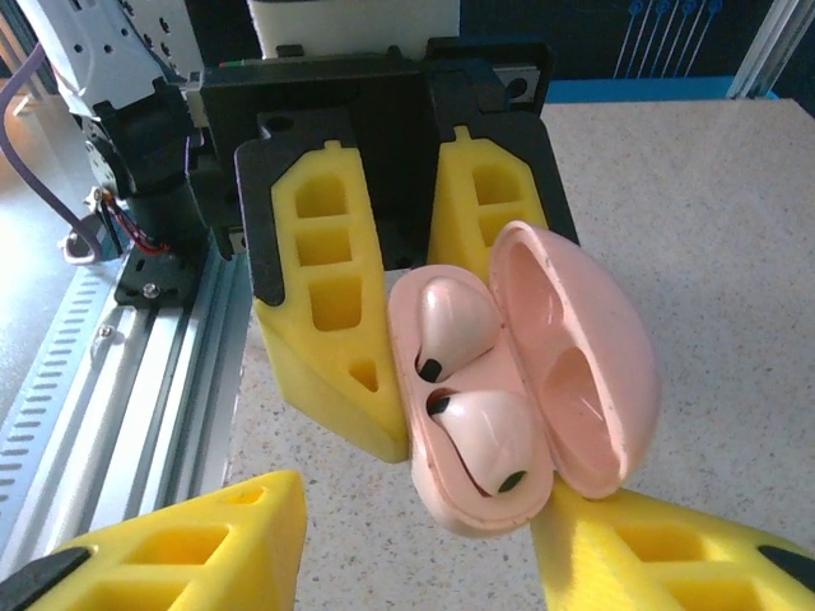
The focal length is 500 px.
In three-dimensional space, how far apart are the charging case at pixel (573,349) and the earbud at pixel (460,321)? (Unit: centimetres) around 1.9 centimetres
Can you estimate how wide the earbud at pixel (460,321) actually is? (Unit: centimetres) around 1.3 centimetres
